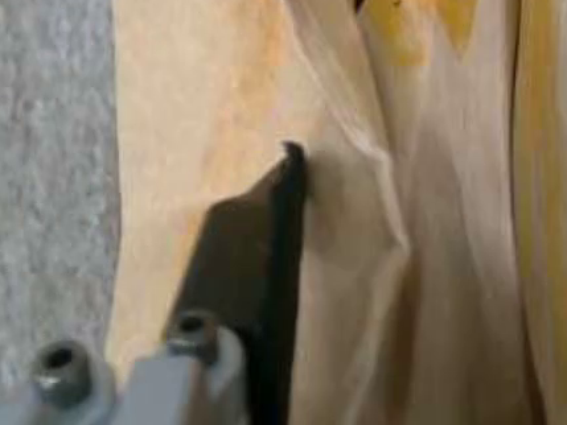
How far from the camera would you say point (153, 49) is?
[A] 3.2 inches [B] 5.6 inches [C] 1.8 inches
[B] 5.6 inches

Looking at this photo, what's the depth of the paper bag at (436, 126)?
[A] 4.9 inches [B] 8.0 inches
[A] 4.9 inches

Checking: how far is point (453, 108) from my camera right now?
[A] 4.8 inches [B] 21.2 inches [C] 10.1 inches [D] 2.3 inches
[A] 4.8 inches

